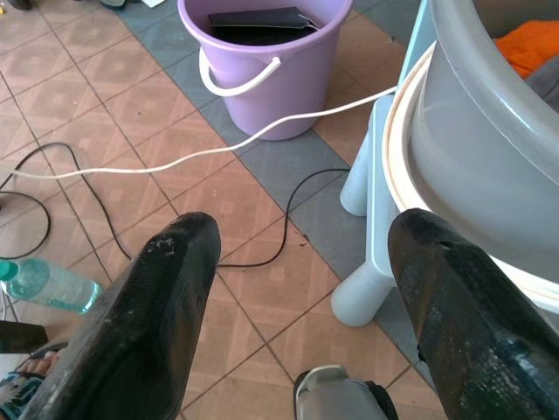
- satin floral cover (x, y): Not visible
- camera depth of the surface at (358, 332): 66.2 cm
- the small pale stool seen at (367, 263) vs the surface at (80, 150) farther: The surface at (80, 150)
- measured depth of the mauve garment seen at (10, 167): No mauve garment visible
- depth at the surface at (200, 158): 85.2 cm
